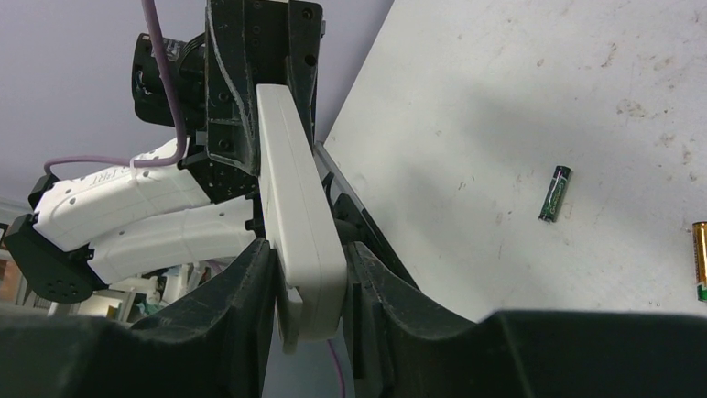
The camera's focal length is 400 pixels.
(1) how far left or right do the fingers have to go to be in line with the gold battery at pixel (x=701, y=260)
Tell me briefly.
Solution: Around 21.1 cm right.
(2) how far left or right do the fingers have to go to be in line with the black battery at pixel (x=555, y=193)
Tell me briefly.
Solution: Around 18.4 cm right.
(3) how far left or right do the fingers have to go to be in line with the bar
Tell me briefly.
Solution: Around 0.6 cm left.
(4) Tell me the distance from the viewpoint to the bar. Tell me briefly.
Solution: Close to 14.8 cm.
